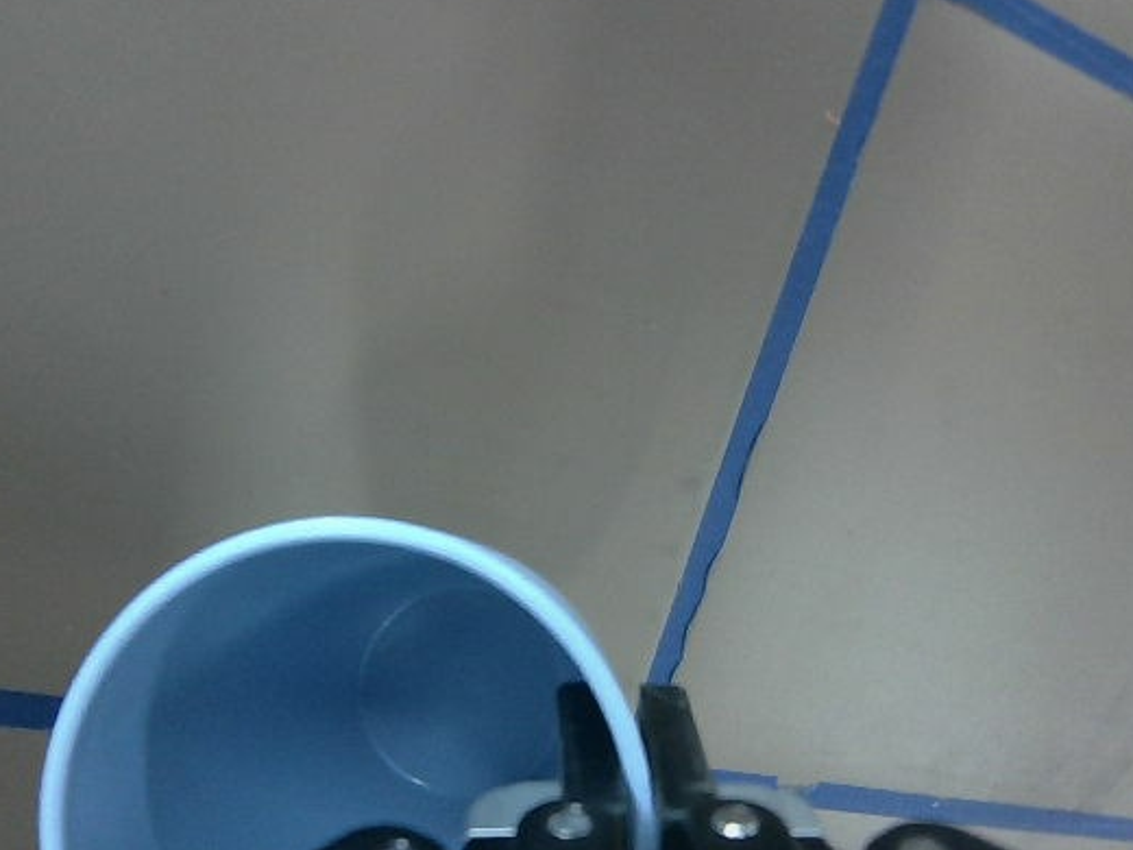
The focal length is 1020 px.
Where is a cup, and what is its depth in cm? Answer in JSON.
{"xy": [319, 681], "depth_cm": 21.1}
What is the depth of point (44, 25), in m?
0.207
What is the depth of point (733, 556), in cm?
30.0
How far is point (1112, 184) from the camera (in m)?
0.304
